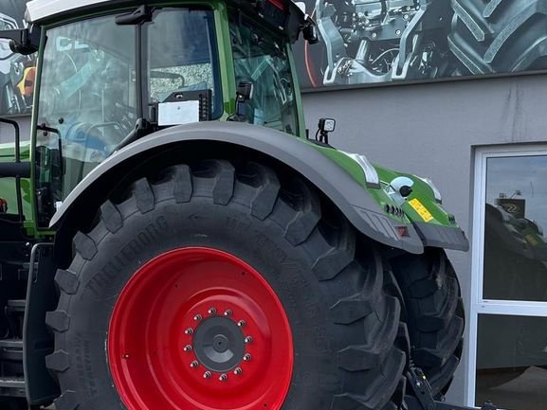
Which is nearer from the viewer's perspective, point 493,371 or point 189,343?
point 189,343

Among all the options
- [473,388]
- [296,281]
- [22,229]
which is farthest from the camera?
[473,388]

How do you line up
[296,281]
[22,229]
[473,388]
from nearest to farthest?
[296,281], [22,229], [473,388]

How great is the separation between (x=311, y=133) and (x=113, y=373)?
133 inches

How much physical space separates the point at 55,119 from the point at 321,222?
173cm

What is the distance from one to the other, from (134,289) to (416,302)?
1.82m

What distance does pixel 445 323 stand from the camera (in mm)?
4913

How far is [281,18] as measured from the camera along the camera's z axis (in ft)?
15.7

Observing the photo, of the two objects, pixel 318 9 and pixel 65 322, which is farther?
pixel 318 9

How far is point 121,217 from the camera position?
375 cm

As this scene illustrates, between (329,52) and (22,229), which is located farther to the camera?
(329,52)

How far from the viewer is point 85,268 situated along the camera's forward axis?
377cm

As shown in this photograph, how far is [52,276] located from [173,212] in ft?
2.82

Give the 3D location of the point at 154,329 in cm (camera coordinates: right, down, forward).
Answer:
(-55, 58, 390)

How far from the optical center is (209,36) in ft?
13.7

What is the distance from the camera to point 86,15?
4.43m

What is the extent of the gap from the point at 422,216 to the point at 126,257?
4.93 feet

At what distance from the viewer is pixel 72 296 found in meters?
3.77

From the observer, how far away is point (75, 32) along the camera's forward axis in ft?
14.6

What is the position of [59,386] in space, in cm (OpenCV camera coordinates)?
(-101, 86, 390)

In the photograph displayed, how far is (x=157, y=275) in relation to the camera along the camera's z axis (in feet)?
12.5

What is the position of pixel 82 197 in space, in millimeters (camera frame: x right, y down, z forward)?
(-904, -39, 3962)

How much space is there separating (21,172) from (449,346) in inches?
103
